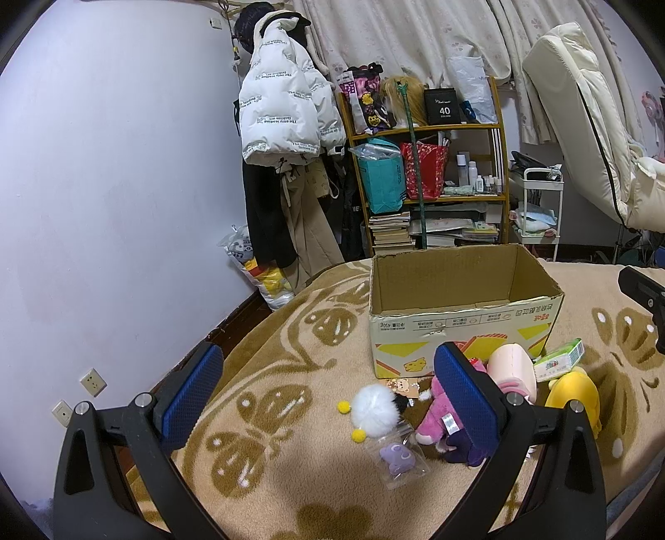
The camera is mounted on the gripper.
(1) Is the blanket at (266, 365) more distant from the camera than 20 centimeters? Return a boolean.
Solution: True
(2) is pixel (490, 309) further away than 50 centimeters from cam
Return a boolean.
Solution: False
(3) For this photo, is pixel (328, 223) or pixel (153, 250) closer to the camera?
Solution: pixel (153, 250)
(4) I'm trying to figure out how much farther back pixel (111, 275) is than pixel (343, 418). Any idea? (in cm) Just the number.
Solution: 41.7
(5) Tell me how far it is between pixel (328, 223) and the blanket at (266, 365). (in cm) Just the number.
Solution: 85.9
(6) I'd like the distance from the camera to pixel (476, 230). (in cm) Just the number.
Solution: 104.3
